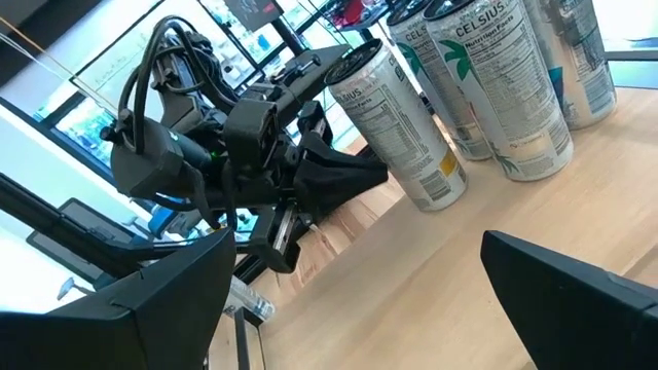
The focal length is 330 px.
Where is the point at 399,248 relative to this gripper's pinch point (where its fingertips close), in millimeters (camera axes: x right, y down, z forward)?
(49, 41, 206)

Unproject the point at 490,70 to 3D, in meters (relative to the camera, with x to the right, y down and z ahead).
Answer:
(0.101, -0.075, 0.216)

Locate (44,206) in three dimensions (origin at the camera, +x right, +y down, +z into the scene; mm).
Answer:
(-482, 35, 545)

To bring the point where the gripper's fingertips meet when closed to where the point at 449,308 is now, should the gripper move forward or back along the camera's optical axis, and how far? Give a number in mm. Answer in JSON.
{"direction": "forward", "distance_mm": 132}

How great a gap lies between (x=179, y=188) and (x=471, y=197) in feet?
0.85

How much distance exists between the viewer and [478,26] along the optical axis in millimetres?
200

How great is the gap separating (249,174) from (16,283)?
11.125ft

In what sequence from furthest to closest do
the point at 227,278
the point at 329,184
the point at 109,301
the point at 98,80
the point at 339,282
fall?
the point at 98,80
the point at 339,282
the point at 329,184
the point at 227,278
the point at 109,301

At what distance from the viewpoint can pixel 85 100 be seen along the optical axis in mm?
3000

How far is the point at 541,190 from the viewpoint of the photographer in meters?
0.26

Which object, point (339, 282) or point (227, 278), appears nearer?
point (227, 278)

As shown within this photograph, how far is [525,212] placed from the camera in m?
0.26

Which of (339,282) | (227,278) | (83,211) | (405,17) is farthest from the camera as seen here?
(83,211)

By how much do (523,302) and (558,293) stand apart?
0.043 feet

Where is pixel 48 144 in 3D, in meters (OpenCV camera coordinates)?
(-2.553, -0.360, 2.926)

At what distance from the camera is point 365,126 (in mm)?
272

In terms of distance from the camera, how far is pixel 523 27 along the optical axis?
20.6cm

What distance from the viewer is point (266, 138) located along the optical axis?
29.2 centimetres

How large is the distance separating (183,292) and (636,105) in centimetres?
34.3

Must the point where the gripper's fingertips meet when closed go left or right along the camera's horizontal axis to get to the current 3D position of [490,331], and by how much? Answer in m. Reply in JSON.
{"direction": "right", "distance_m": 0.090}

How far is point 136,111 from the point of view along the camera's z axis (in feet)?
0.90

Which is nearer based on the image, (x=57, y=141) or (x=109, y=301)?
(x=109, y=301)

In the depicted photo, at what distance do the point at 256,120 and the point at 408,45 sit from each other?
0.453 ft

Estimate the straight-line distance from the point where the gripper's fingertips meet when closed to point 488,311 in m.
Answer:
0.16

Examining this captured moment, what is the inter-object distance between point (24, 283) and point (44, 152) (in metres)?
1.11

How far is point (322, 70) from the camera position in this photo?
1048 millimetres

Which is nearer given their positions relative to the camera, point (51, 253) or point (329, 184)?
point (329, 184)
